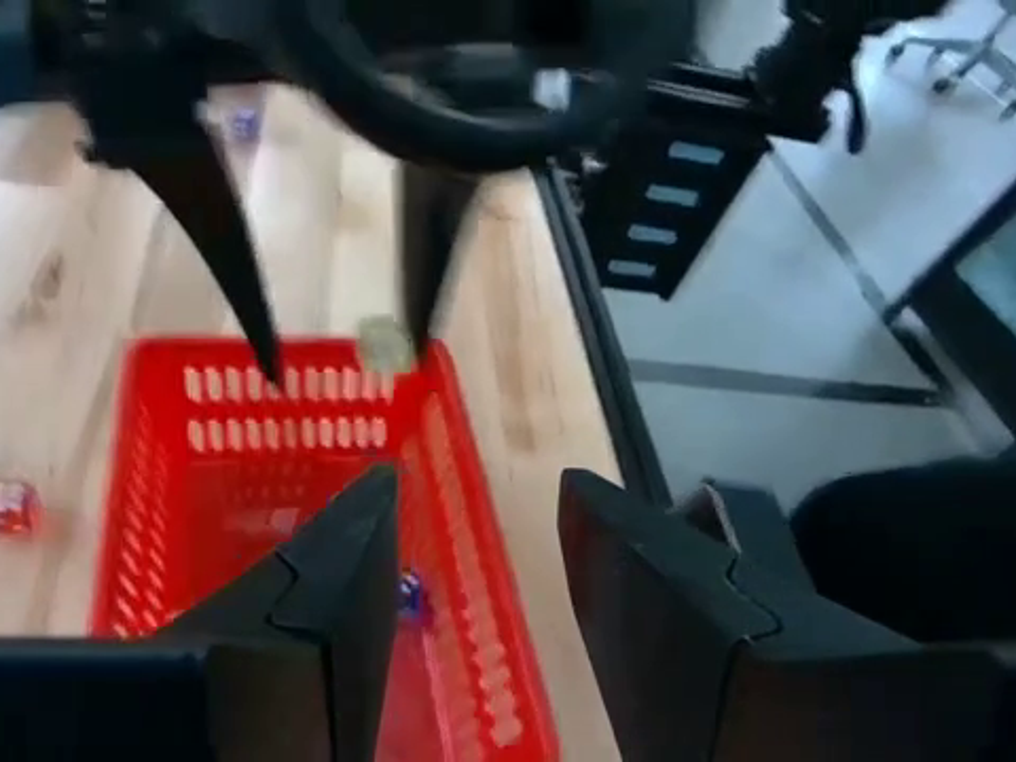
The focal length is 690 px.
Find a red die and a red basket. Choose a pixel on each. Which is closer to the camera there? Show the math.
Red die: at (13, 504), depth ≈ 23.4 cm
Red basket: at (238, 451), depth ≈ 26.9 cm
Compare the depths: 23.4 < 26.9
Closer: red die
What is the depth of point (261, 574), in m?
0.071
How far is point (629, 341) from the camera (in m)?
1.722
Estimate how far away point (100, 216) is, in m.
0.360
